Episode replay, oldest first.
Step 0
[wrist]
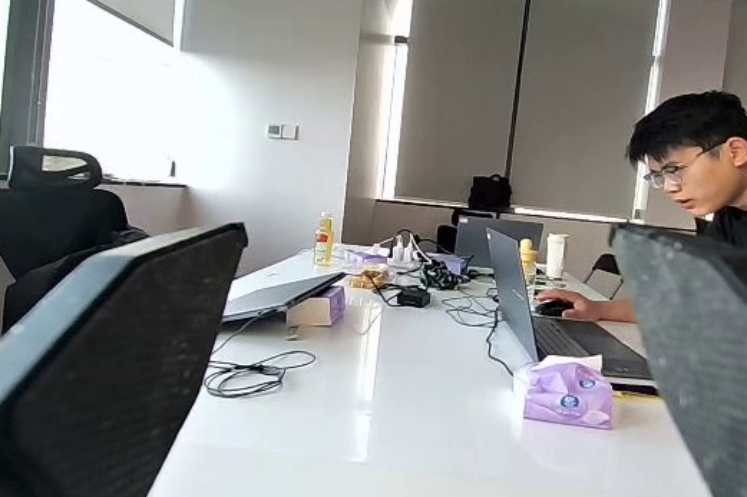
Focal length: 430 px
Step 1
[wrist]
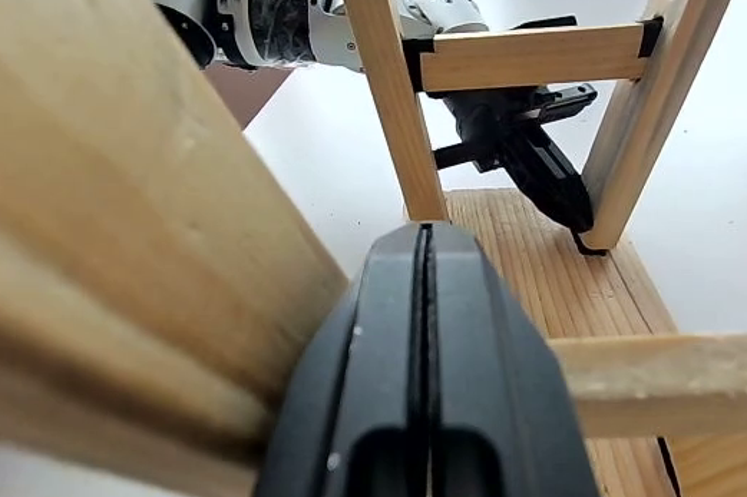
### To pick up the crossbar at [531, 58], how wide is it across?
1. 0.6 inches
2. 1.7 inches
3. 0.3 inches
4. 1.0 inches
4.

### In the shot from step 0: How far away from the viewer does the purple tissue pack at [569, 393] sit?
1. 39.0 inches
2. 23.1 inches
2.

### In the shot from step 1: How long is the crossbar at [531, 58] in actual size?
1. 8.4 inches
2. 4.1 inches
2.

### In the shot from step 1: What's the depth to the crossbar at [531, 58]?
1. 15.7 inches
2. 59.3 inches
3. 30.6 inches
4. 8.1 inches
4.

